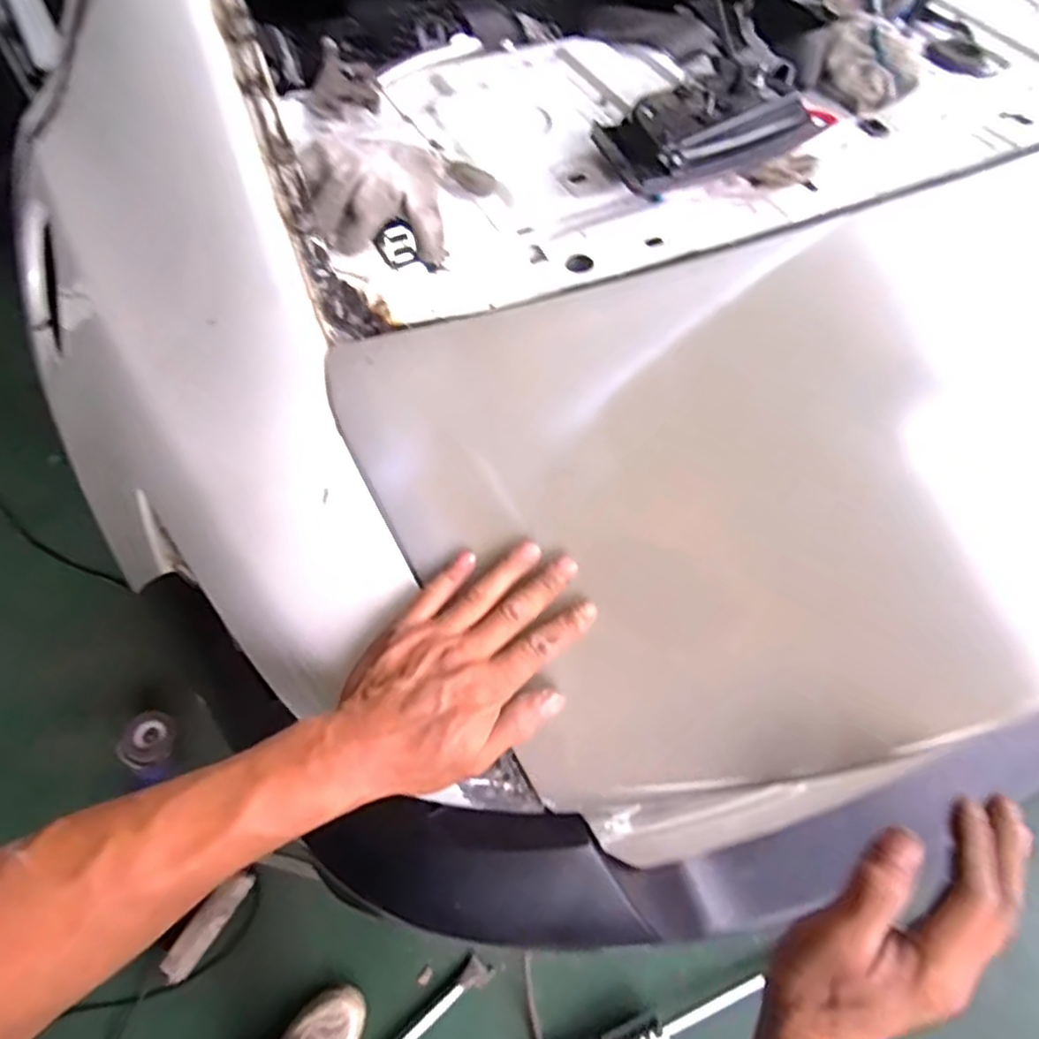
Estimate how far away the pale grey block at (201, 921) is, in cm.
119.9
